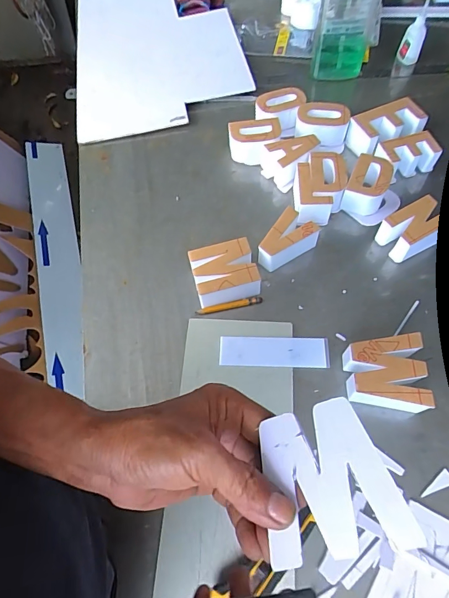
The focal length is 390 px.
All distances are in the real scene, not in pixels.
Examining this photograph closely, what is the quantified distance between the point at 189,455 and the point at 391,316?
1.263ft

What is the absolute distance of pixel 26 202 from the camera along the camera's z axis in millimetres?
1582

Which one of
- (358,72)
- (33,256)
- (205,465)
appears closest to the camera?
(205,465)

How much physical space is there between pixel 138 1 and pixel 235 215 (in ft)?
2.050

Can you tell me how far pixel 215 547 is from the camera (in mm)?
400

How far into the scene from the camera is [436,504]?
411 mm

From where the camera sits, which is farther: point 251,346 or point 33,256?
point 33,256

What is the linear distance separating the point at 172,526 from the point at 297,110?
2.101 feet

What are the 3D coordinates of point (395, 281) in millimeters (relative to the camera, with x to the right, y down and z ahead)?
(238, -25, 542)

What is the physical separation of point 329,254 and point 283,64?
0.451 m

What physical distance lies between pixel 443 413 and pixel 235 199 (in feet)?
1.362

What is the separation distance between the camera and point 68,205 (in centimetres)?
172.2

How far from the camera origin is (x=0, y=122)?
169.2cm

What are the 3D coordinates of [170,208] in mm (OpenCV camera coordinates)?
(-87, -144, 620)

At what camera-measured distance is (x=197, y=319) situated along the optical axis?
523 mm

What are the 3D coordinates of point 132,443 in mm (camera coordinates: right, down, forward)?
(-53, 84, 225)

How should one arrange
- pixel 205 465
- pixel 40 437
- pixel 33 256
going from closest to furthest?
pixel 205 465, pixel 40 437, pixel 33 256

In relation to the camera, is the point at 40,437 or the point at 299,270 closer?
the point at 40,437

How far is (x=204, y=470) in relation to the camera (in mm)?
216

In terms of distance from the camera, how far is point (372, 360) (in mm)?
443

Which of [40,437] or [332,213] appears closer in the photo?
[40,437]

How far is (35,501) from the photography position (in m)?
0.257

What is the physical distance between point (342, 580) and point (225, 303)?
0.329 meters
